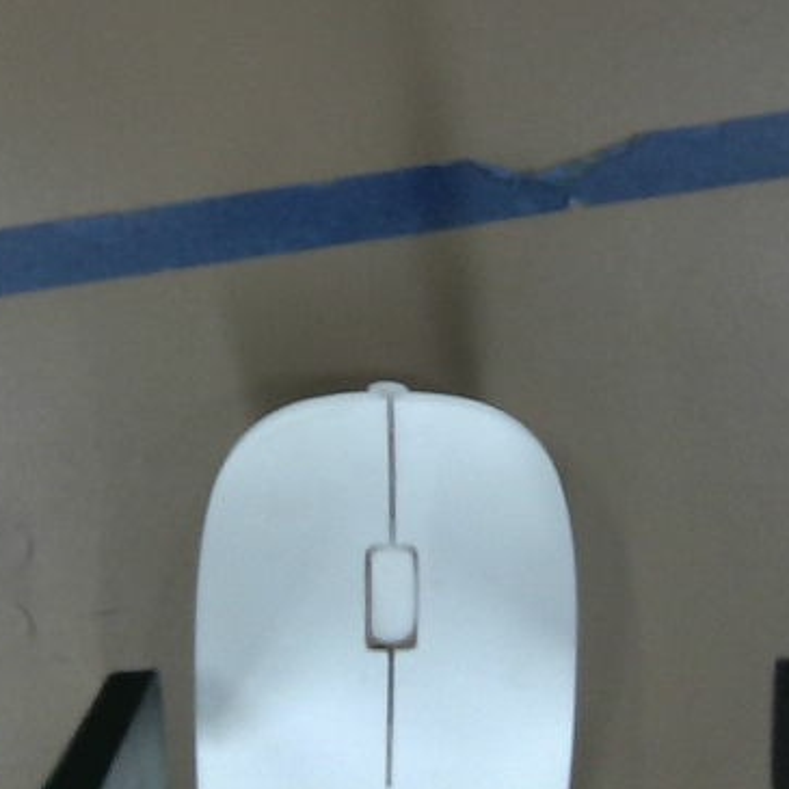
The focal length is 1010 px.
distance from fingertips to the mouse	22 mm
